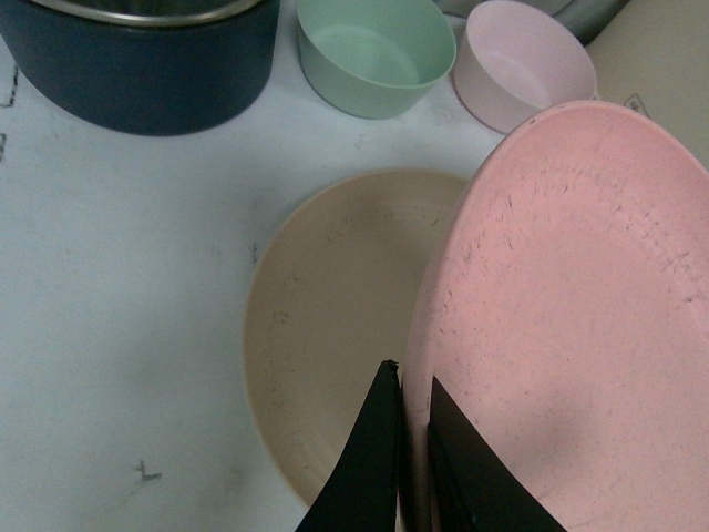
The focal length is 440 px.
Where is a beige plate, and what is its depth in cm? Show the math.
Position in the image: (332, 321)
Edges: (273, 461), (382, 171)
Size in the image = √((382 - 273)² + (461 - 171)²) = 310 px
Physical size ≈ 17.1 cm
Distance from the camera = focal length · physical size / size in the image = 440 · 17.1 / 310 = 24.3 cm
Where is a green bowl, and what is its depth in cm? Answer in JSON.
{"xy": [376, 54], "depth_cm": 35.2}
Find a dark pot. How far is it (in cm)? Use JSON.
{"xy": [144, 65], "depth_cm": 21.6}
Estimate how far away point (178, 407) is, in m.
0.214
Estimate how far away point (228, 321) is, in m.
0.237
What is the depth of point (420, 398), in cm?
8.3
